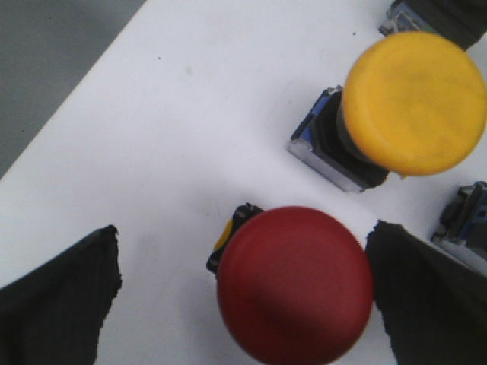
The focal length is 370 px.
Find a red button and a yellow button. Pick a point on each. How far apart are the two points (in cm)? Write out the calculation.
Red button: at (294, 277), depth ≈ 8.9 cm
Yellow button: at (415, 102), depth ≈ 9.6 cm
Gap across the image ≈ 5.3 cm
Depth gap = 9.6 - 8.9 = 0.7 cm
Distance = √(gap across the image² + depth gap²) = √(5.3² + 0.7²) = 5.3 cm
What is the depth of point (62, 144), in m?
0.164
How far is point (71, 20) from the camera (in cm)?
94.9
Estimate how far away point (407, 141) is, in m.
0.095
